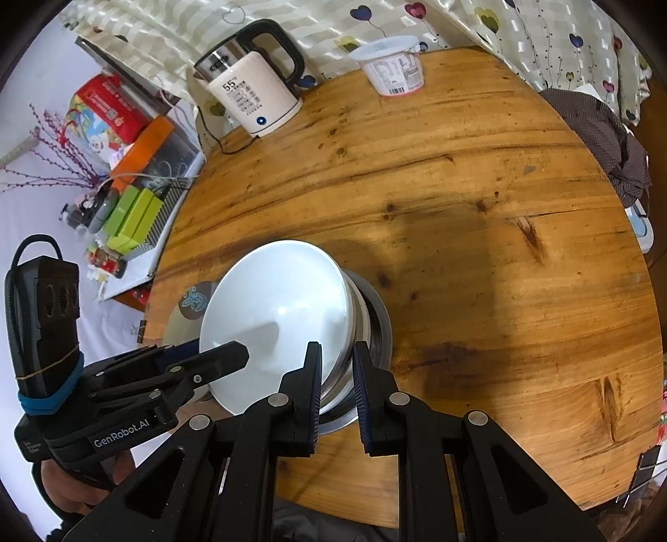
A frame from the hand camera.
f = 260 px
<question>Which one is deeper in the image, the surface at (277,144) or the surface at (288,345)? Answer in JSON.</question>
<answer>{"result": "surface at (277,144)"}</answer>
<question>Report the depth value at the surface at (141,375). (Unit: m) Answer in JSON.</question>
<answer>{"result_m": 0.142}</answer>
<question>For the surface at (299,255) and the surface at (382,381), which is farther from the camera? Answer in JSON.</question>
<answer>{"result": "surface at (299,255)"}</answer>
<question>Now find how far the surface at (277,144) is from the surface at (486,222). (Unit: m) Answer in JSON.</question>
<answer>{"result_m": 0.393}</answer>
<question>Based on this photo, what's the distance between the surface at (141,375) and the surface at (299,255) (m)? Answer in JSON.</question>
<answer>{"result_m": 0.150}</answer>
<question>Now find how far the surface at (382,381) is from the surface at (259,446). (Unit: m) Answer in JSON.</question>
<answer>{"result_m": 0.051}</answer>
<question>What depth does the camera see the surface at (486,222) at (m)? Answer in JSON.</question>
<answer>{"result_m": 0.191}</answer>
